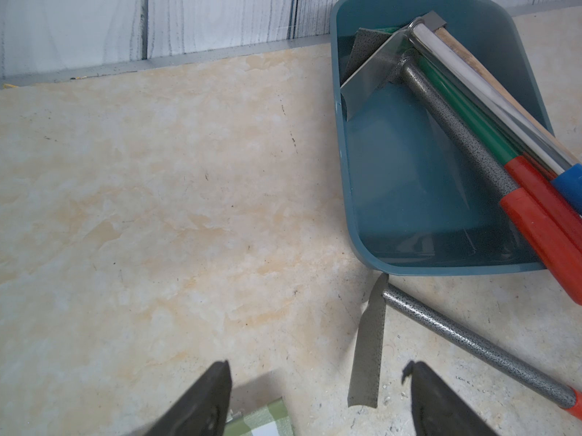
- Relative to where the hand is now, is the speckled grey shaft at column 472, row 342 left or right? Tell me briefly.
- Right, that's it.
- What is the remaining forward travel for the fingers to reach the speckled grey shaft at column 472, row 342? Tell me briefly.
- That'd be 11.6 centimeters.
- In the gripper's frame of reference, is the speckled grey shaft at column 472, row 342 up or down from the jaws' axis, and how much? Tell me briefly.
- Move 12.3 centimeters down.
